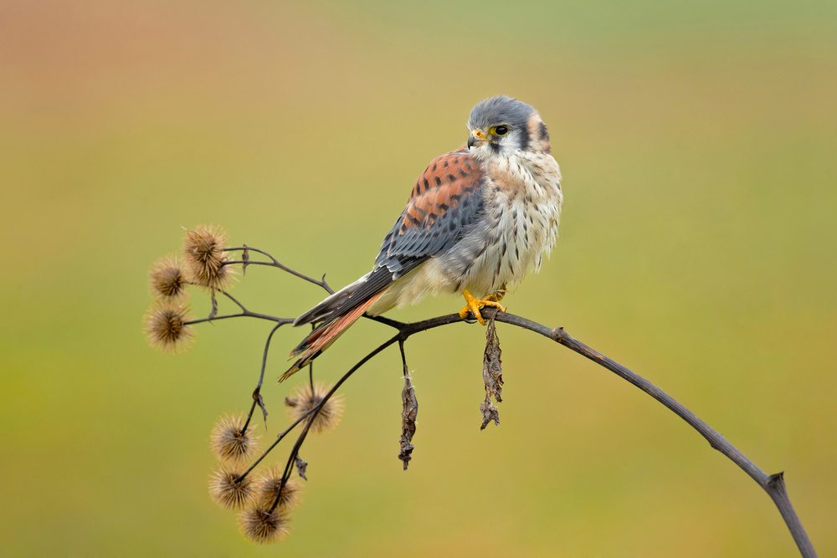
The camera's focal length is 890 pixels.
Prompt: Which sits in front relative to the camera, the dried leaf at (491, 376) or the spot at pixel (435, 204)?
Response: The dried leaf at (491, 376)

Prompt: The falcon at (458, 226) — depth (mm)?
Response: Approximately 584 mm

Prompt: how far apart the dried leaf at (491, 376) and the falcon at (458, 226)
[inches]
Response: Approximately 5.4 in

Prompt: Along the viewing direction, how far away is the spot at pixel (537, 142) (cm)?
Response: Approximately 57.7 cm

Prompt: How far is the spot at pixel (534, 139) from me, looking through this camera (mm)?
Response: Approximately 574 mm

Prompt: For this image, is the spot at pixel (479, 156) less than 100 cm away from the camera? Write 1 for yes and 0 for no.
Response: 1

